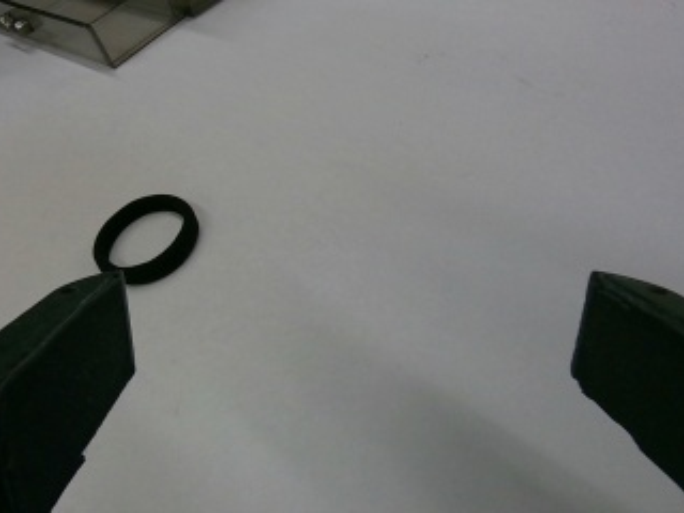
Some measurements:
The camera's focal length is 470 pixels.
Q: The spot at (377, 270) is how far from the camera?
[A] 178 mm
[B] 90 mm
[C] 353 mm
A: A
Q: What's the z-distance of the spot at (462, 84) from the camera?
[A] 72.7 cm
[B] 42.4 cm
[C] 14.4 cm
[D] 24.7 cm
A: D
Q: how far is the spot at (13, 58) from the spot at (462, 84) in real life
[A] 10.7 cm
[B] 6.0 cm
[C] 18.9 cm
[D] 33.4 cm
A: D
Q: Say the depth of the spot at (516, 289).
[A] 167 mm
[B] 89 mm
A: A
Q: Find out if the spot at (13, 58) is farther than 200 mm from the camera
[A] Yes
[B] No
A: A
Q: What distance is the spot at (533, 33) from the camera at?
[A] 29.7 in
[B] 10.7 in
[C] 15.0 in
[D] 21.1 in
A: B
